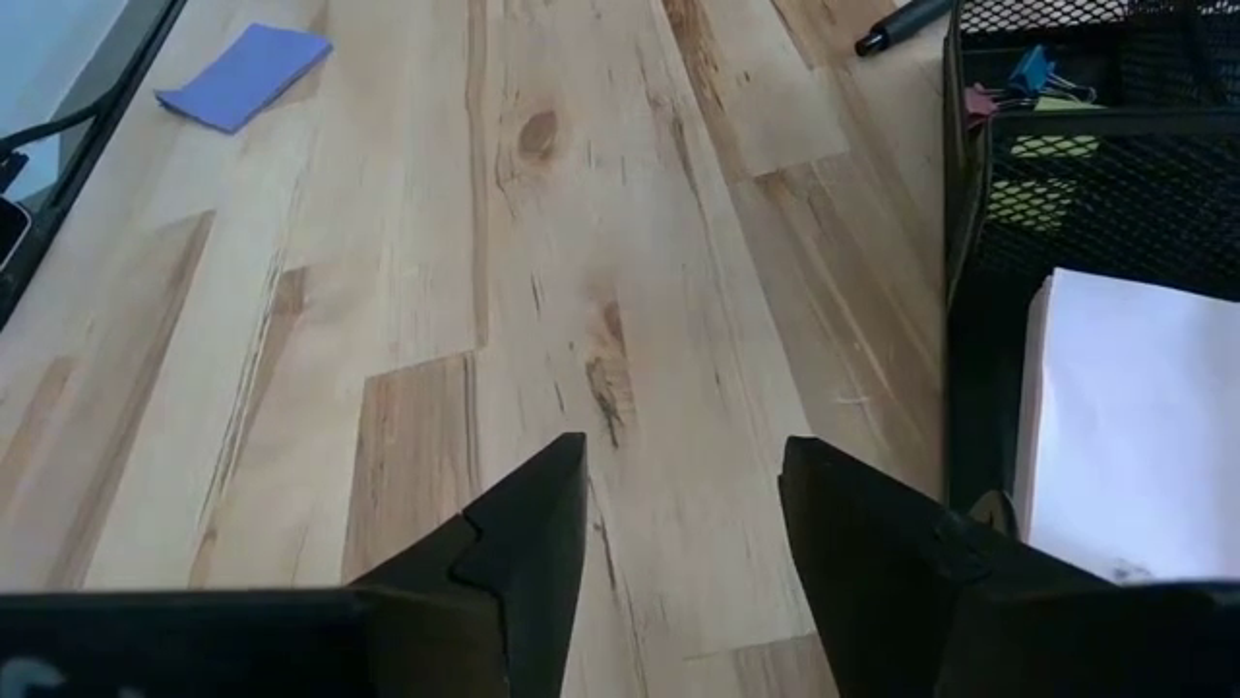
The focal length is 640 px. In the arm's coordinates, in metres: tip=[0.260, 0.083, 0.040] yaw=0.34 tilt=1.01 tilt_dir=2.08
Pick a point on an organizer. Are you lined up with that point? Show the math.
Organizer: pixel (1091, 190)
Where the gripper would land if lowered straight down: (732, 556)
Offset right in the picture ≈ 0.089 m
Offset up in the picture ≈ 0.060 m
Picture right, in the arm's axes = (cos(yaw), sin(yaw)) = (cos(0.34), sin(0.34)) = (0.943, 0.333)
Picture up, in the arm's axes = (-sin(yaw), cos(yaw)) = (-0.333, 0.943)
Move = offset right * picture right + offset up * picture up = 0.089 * (0.943, 0.333) + 0.060 * (-0.333, 0.943) = (0.064, 0.086) m
New position = tip + move = (0.260, 0.083) + (0.064, 0.086) = (0.324, 0.169) m
Distance to move = sqrt(0.064^2 + 0.086^2) = 0.107 m
Lined up (within 0.02 m)? 0.107 >= 0.02, so no
